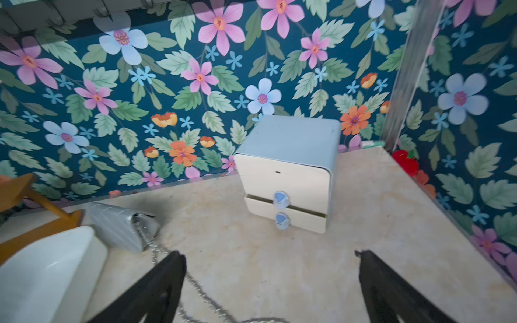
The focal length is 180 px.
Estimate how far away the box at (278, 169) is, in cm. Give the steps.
True size ~ 16.4 cm
Edges: (236, 164), (333, 177)
Apparent size = sqrt((333 - 236)**2 + (177 - 164)**2) = 98 px
Depth = focal length * true size / apparent size = 180 * 16.4 / 98 = 30.1 cm
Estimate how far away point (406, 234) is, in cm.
33.7
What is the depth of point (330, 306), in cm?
27.7
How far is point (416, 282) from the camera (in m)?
0.284
